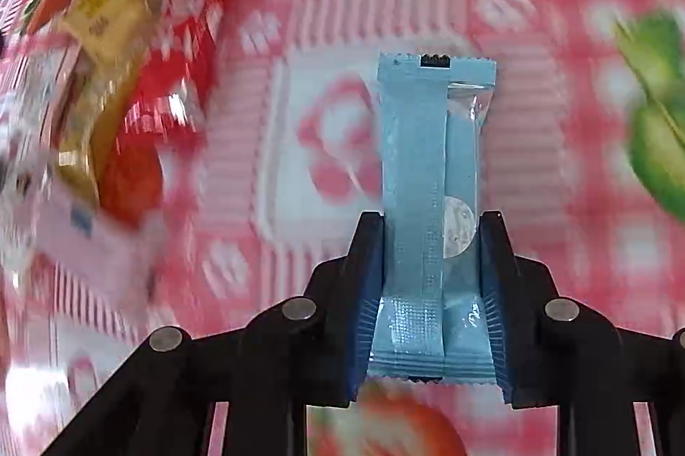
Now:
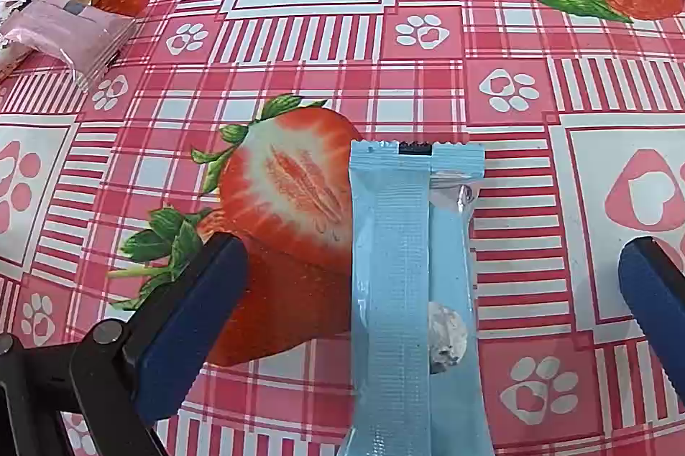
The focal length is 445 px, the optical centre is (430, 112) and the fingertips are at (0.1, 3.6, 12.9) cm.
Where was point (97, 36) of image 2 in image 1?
[121, 274]
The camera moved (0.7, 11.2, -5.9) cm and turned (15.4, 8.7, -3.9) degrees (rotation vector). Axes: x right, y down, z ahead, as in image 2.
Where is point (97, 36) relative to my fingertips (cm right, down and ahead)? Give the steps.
Match in image 1: (121, 274)
Lens distortion: too large to triangulate
Depth ≈ 14.6 cm
Right of the camera ≈ -14.0 cm
Down from the camera ≈ -3.2 cm
From the fingertips = (right, down, depth) - fingertips = (-14.0, -3.2, 14.6) - (0.1, 3.6, 12.9) = (-14.1, -6.8, 1.7) cm
If I closed now, would that point be between the fingertips? no
